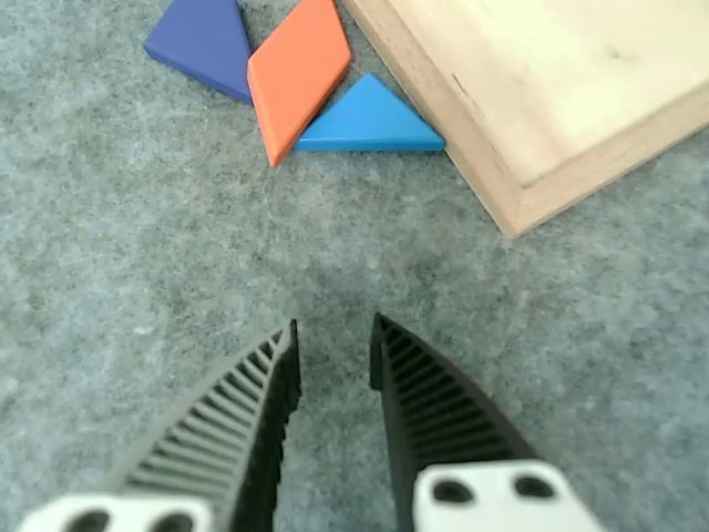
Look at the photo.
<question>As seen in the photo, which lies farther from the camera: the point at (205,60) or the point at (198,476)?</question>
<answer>the point at (205,60)</answer>
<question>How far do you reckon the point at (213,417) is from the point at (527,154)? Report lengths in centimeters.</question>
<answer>roughly 11.7 cm</answer>
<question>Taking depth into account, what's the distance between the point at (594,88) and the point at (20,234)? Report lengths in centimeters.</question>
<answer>roughly 19.0 cm</answer>
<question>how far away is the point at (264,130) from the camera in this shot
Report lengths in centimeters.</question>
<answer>roughly 15.2 cm</answer>
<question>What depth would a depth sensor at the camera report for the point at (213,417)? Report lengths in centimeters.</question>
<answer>roughly 9.3 cm</answer>
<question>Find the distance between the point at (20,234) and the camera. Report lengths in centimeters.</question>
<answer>roughly 16.1 cm</answer>
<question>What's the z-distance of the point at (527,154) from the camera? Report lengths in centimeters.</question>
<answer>roughly 15.2 cm</answer>
